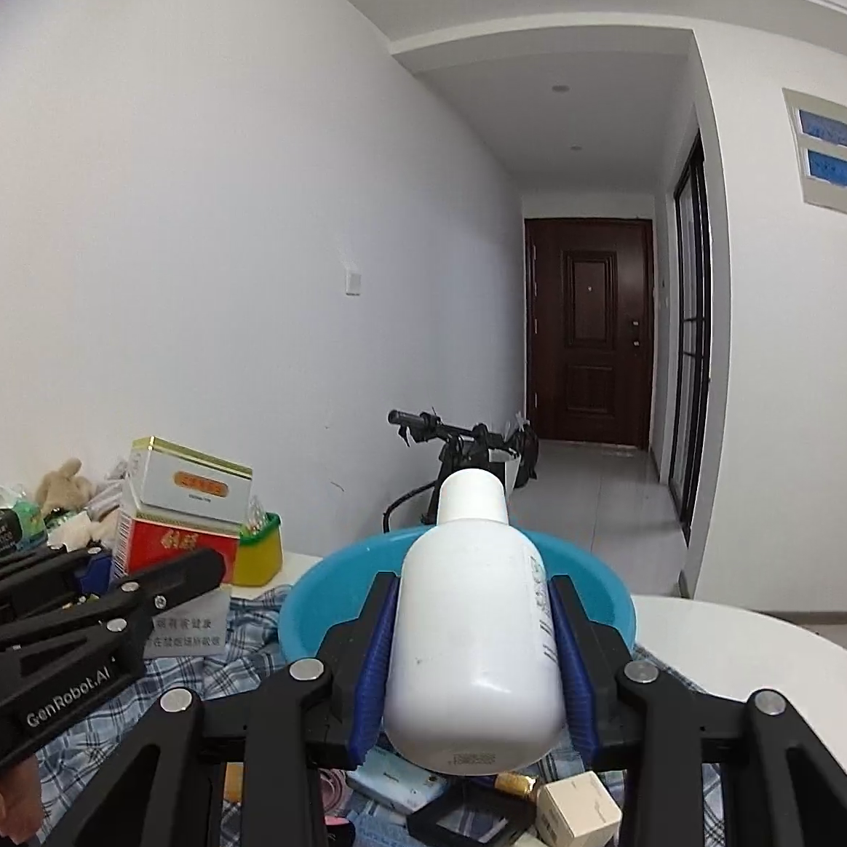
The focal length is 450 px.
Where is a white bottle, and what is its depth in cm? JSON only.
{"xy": [471, 692], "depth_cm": 7.5}
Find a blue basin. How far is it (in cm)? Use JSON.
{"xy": [330, 594], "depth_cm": 46.6}
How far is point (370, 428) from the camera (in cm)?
160.9
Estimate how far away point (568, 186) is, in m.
3.357
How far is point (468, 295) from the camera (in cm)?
248.0
